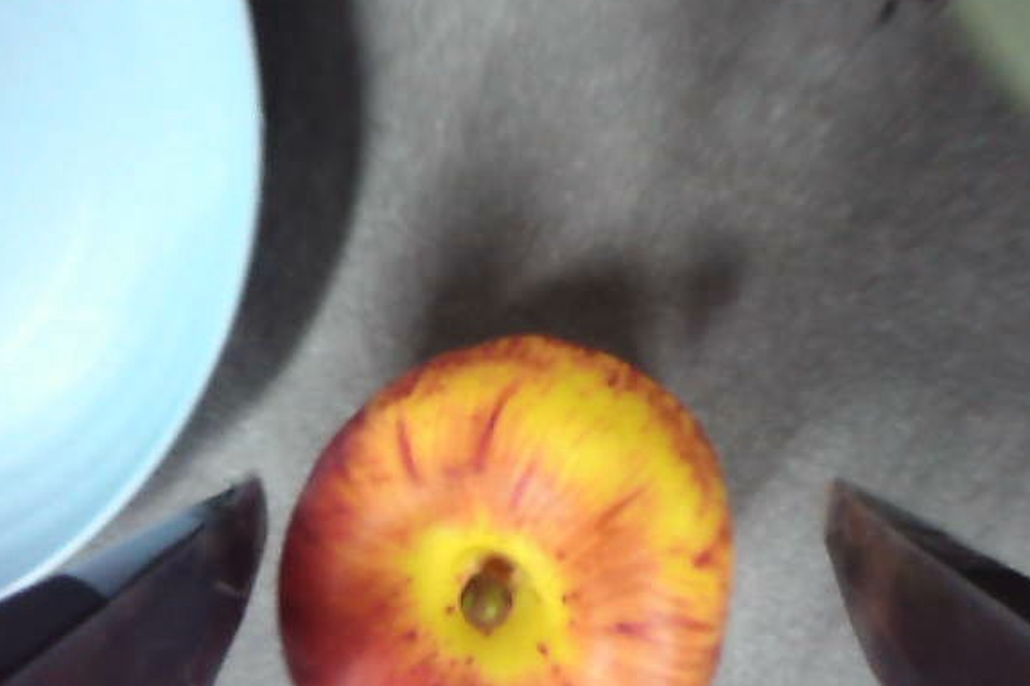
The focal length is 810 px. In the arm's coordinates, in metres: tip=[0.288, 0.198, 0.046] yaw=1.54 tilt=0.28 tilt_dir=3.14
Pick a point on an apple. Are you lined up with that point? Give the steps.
Apple: at (510, 546)
Where the gripper would land: (550, 502)
Error right in the image ≈ -0.006 m
Error up in the image ≈ 0.002 m
Image right, in the arm's axes = (cos(yaw), sin(yaw)) = (cos(1.54), sin(1.54)) = (0.031, 1.000)
Image up, in the arm's axes = (-sin(yaw), cos(yaw)) = (-1.000, 0.031)
Move = error right * image right + error up * image up = -0.006 * (0.031, 1.000) + 0.002 * (-1.000, 0.031) = (-0.002, -0.006) m
Goal = tip + move = (0.288, 0.198) + (-0.002, -0.006) = (0.286, 0.192) m
Distance to move = sqrt((-0.002)^2 + (-0.006)^2) = 0.006 m
Lined up (within 0.02 m)? 0.006 < 0.02, so yes
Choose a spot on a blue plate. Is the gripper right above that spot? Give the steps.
Blue plate: at (72, 223)
Where the gripper would land: (550, 502)
Error right in the image ≈ -0.094 m
Error up in the image ≈ 0.046 m
Image right, in the arm's axes = (cos(yaw), sin(yaw)) = (cos(1.54), sin(1.54)) = (0.031, 1.000)
Image up, in the arm's axes = (-sin(yaw), cos(yaw)) = (-1.000, 0.031)
Move = error right * image right + error up * image up = -0.094 * (0.031, 1.000) + 0.046 * (-1.000, 0.031) = (-0.049, -0.093) m
Goal = tip + move = (0.288, 0.198) + (-0.049, -0.093) = (0.239, 0.105) m
Distance to move = sqrt((-0.049)^2 + (-0.093)^2) = 0.105 m
Lined up (within 0.02 m)? 0.105 >= 0.02, so no
